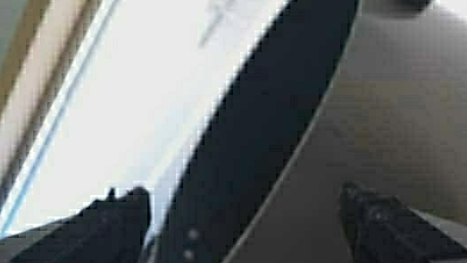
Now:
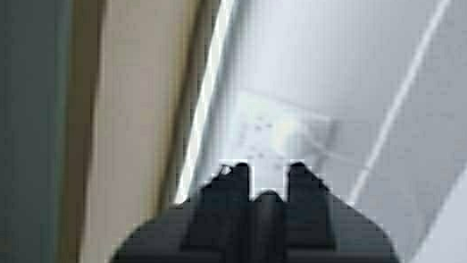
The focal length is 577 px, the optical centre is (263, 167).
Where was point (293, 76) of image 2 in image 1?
out of view
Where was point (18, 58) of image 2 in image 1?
out of view
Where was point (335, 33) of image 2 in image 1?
out of view
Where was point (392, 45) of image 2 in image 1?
out of view
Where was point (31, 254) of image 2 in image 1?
out of view
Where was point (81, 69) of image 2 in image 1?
out of view
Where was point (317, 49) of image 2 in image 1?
out of view
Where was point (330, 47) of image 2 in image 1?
out of view
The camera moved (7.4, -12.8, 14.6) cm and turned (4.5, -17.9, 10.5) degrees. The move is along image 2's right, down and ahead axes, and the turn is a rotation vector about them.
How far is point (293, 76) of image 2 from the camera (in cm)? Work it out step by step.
Same point in image 1: out of view, so can't triangulate
Depth by eye ≈ 59.1 cm
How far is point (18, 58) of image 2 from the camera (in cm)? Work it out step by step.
Same point in image 1: out of view, so can't triangulate
Depth by eye ≈ 67.6 cm
